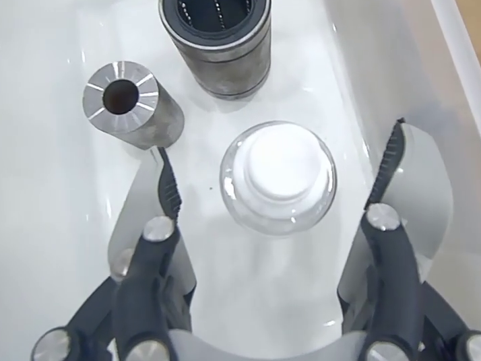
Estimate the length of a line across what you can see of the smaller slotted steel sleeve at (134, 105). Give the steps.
Actual size ≈ 3.6 cm
Opposite edges: (118, 138), (151, 72)
Apparent size = √((151 − 118)² + (138 − 72)²) = 74 px
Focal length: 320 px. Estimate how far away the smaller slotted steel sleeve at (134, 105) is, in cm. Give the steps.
Depth = focal length × actual size / apparent size = 320 × 3.6 / 74 = 15.6 cm
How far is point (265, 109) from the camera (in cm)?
20.8
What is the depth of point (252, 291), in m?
0.189
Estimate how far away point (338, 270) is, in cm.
19.1
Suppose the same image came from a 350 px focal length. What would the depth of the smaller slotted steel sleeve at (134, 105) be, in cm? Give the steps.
Depth = focal length × actual size / apparent size = 350 × 3.6 / 74 = 17.0 cm
